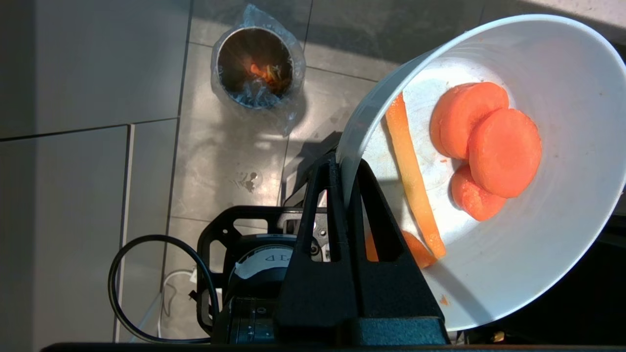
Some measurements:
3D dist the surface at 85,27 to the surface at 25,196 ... 24.0 cm
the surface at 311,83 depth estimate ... 103.9 cm
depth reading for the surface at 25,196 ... 38.3 cm
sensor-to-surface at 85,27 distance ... 43.6 cm
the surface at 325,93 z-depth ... 105.2 cm
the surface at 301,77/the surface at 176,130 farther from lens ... the surface at 176,130
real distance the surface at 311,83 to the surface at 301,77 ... 25.8 cm
